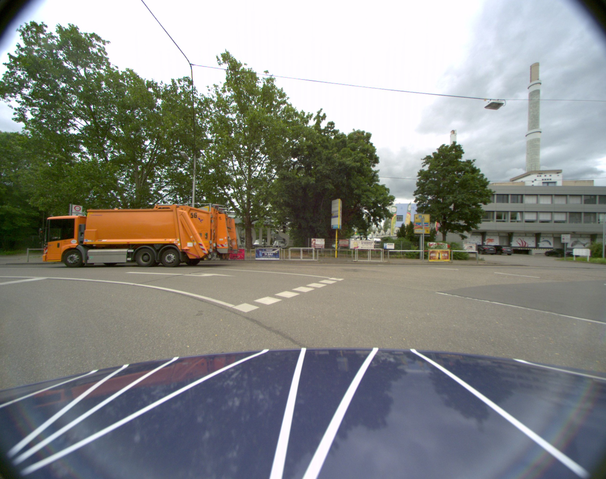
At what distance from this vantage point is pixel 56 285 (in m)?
7.26

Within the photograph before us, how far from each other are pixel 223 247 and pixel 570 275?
61.6 feet

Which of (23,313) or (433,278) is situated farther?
(433,278)

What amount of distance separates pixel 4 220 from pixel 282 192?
3005 centimetres

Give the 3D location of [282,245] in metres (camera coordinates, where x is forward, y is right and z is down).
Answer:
(24.24, -2.45, 0.44)

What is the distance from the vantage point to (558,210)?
38.3 metres

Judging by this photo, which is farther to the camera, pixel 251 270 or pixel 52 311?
pixel 251 270

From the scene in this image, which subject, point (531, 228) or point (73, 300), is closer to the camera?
point (73, 300)

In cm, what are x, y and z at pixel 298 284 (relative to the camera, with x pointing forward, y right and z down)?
(770, -21, 154)

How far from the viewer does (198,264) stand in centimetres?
1331

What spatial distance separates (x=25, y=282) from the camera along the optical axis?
778 centimetres

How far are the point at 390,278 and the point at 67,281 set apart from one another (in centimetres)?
1260

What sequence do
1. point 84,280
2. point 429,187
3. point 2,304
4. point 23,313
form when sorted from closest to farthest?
1. point 23,313
2. point 2,304
3. point 84,280
4. point 429,187

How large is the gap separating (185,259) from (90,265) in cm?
495

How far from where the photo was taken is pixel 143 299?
5.71m

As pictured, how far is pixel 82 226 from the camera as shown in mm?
11699

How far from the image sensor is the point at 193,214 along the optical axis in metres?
11.4

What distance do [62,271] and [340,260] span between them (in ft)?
55.0

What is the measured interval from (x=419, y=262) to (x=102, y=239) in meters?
21.0

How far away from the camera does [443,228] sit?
2221 cm

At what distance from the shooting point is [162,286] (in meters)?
7.22

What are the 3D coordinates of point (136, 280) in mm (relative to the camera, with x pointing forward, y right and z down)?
(8280, -6541, 1486)

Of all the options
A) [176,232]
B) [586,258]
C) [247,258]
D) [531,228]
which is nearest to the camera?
[176,232]
